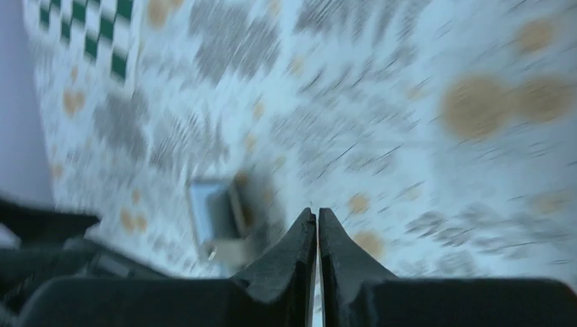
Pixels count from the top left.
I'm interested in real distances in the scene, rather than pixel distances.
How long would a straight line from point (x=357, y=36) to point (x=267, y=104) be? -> approximately 10.9cm
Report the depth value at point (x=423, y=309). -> approximately 3.1cm
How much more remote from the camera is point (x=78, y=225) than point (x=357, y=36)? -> approximately 14.9cm
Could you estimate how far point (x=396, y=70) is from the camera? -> approximately 26.8cm
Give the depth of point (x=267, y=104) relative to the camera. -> approximately 35.2cm
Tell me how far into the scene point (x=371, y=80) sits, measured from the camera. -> approximately 28.2cm
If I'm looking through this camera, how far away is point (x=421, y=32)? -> approximately 25.2cm
